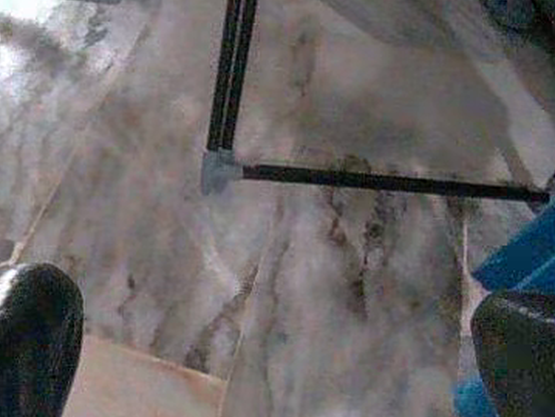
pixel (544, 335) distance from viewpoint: 8.4 centimetres.
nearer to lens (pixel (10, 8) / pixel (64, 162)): Pixel (64, 162).
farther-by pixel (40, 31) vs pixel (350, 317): 14.8 centimetres.
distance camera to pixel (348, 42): 113.4 centimetres.
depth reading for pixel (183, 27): 104.0 centimetres.
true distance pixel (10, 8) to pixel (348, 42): 55.7 centimetres.
